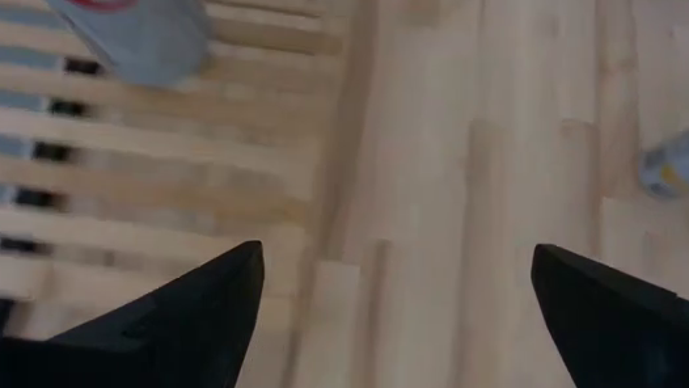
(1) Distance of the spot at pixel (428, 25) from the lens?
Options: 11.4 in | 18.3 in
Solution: 18.3 in
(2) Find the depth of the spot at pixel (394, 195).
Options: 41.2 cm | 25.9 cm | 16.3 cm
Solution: 41.2 cm
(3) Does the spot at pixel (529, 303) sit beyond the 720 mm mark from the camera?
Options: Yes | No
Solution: No
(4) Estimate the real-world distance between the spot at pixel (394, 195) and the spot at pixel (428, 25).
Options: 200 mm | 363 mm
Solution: 200 mm
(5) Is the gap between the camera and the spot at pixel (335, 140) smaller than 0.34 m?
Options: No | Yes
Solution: No
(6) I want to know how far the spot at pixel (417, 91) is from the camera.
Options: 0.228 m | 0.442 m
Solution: 0.442 m
